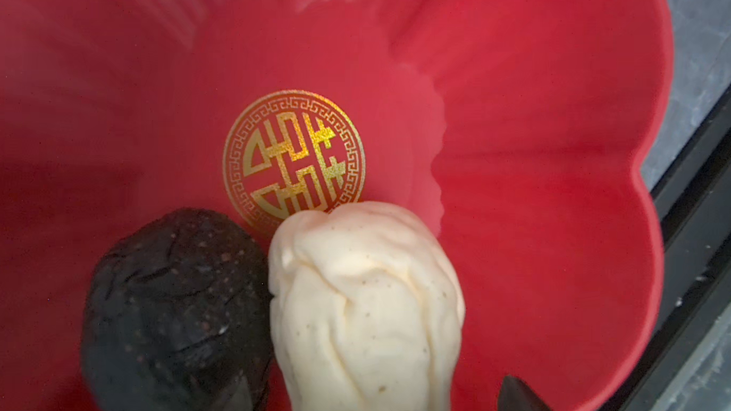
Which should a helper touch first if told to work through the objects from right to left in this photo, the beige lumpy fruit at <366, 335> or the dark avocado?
the beige lumpy fruit
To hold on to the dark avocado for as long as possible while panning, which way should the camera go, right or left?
left
